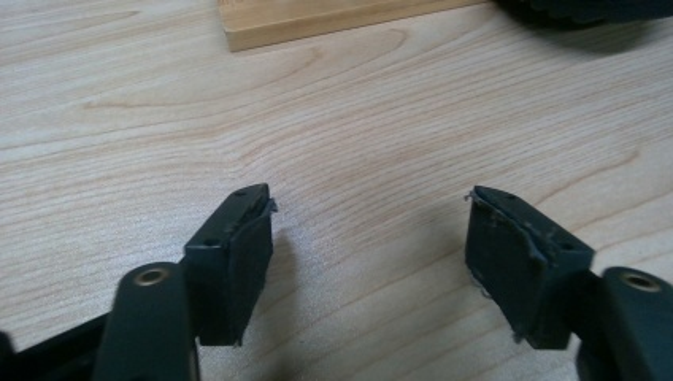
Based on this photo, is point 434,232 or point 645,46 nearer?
point 434,232

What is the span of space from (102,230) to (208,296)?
67mm

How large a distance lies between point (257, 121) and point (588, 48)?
0.155 m

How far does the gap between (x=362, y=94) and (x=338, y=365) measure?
101 millimetres

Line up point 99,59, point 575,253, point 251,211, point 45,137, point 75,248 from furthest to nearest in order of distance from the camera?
point 99,59
point 45,137
point 75,248
point 251,211
point 575,253

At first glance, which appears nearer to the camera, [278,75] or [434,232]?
[434,232]

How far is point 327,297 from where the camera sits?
10.2cm

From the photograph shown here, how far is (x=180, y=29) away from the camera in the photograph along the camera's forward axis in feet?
0.528

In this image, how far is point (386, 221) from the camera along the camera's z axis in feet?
0.375

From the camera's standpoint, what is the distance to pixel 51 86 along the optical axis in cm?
14.2

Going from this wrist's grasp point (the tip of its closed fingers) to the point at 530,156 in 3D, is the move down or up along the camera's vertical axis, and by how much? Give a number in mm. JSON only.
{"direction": "up", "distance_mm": 20}

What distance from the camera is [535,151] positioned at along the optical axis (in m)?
0.130

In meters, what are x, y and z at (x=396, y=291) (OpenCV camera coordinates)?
(0.018, 0.030, 0.103)

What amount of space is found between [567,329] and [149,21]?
19.8 centimetres

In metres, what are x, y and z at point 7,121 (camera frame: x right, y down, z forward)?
(-0.128, -0.027, 0.133)

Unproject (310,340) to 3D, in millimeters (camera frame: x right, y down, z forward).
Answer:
(-7, 42, 96)

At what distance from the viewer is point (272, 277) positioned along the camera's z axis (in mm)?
105

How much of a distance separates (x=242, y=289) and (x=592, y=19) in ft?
0.579

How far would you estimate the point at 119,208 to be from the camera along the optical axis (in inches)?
4.52

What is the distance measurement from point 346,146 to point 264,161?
3.1 cm

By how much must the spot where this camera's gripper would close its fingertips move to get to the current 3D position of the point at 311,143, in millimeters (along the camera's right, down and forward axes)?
(-19, -25, 16)

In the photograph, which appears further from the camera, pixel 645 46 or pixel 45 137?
pixel 645 46

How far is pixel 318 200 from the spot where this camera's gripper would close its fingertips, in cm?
1.7

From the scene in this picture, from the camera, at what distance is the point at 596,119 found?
13.8 cm

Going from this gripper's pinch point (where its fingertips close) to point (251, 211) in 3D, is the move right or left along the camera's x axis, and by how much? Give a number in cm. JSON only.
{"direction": "left", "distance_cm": 3.0}

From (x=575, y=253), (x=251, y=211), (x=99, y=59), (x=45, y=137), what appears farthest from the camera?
(x=99, y=59)

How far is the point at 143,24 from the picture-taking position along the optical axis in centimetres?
16.2
